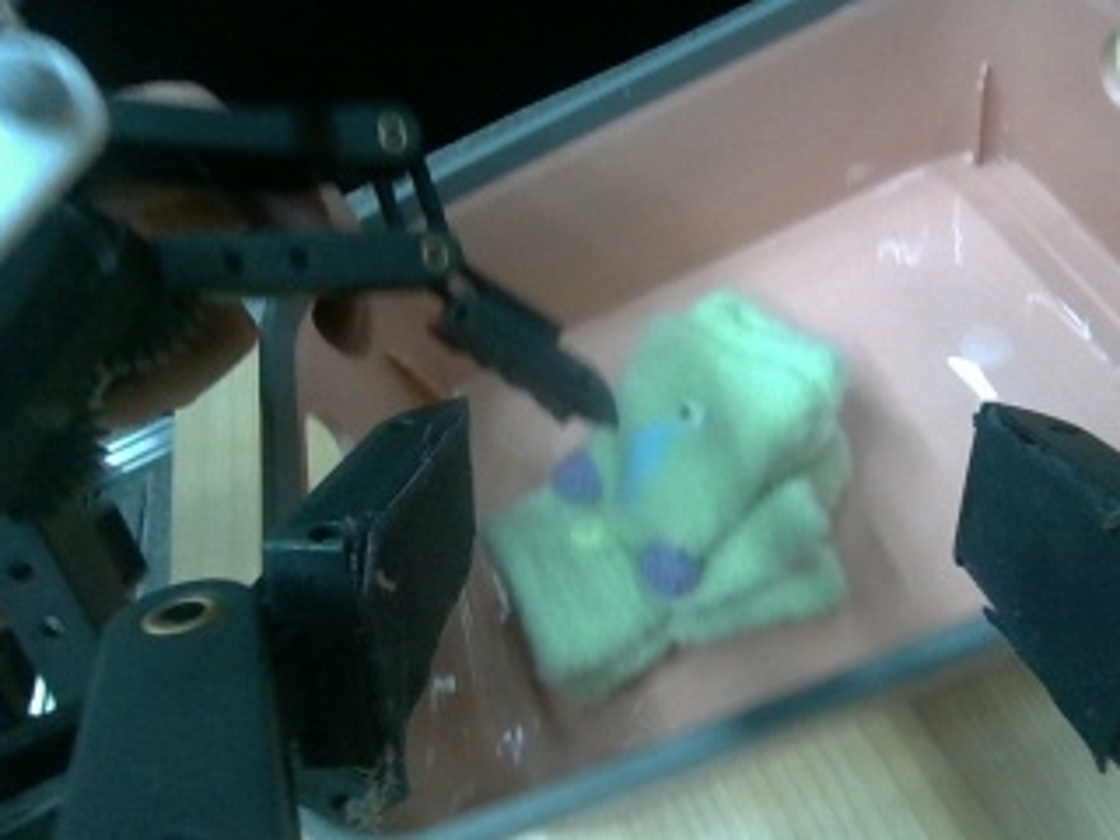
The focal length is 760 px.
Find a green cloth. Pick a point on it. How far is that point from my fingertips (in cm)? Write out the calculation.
Where the fingertips would meet: at (703, 463), depth ≈ 11.2 cm
Green cloth: at (663, 551), depth ≈ 20.3 cm
Ahead = object depth − fingertip depth = 20.3 − 11.2 = 9.1 cm
Right of the fingertips ≈ -0.3 cm
Down from the fingertips ≈ 2.9 cm
Total distance = √(ahead² + right² + down²) = √(9.1² + (-0.3)² + 2.9²) = 9.6 cm
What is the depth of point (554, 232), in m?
0.271
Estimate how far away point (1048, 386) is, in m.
0.236
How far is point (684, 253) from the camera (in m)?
0.294
